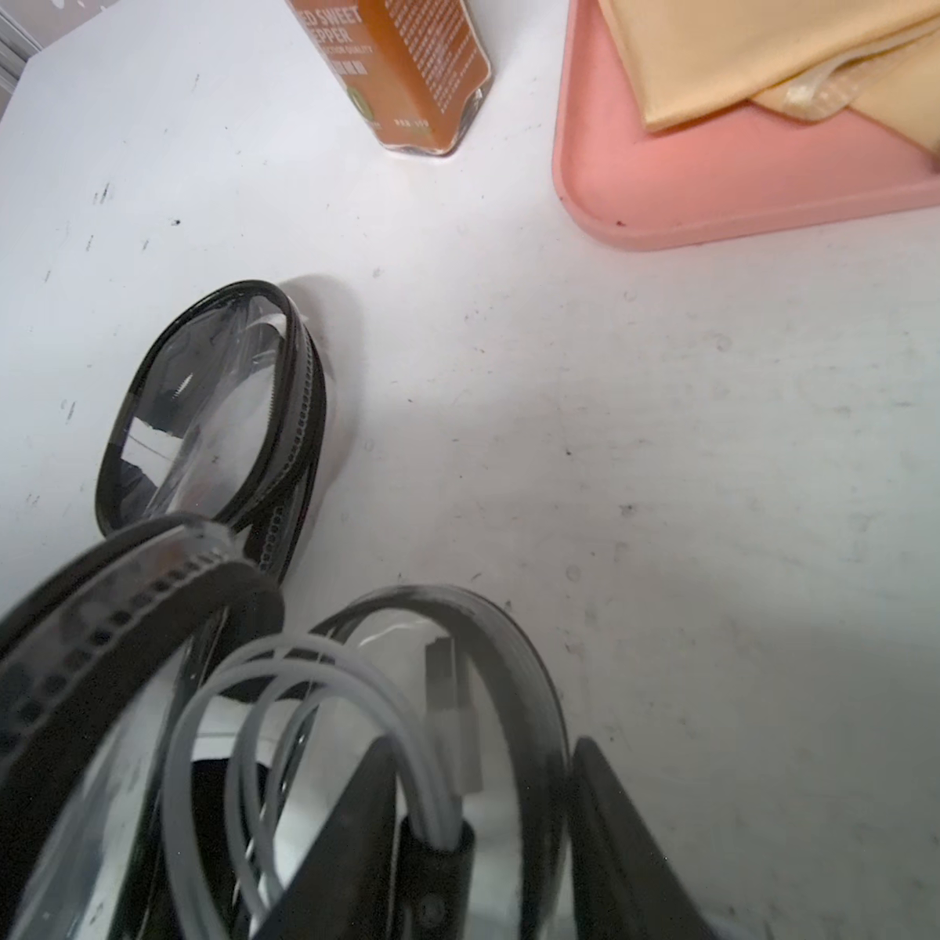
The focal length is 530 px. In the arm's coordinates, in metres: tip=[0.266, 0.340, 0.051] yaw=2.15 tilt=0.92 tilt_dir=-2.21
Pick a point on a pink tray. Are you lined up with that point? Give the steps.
Pink tray: pixel (743, 174)
Spot straight below the gripper: (483, 765)
Gap right in the image ≈ 0.066 m
Gap up in the image ≈ 0.142 m
Image right, in the arm's axes = (cos(yaw), sin(yaw)) = (cos(2.15), sin(2.15)) = (-0.547, 0.837)
Image up, in the arm's axes = (-sin(yaw), cos(yaw)) = (-0.837, -0.547)
Move = gap right × image right + gap up × image up = 0.066 × (-0.547, 0.837) + 0.142 × (-0.837, -0.547) = (-0.155, -0.022) m
Goal = tip + move = (0.266, 0.340) + (-0.155, -0.022) = (0.111, 0.318) m
Length of the move = √((-0.155)² + (-0.022)²) = 0.157 m
Lined up (within 0.02 m)? 0.157 ≥ 0.02, so no
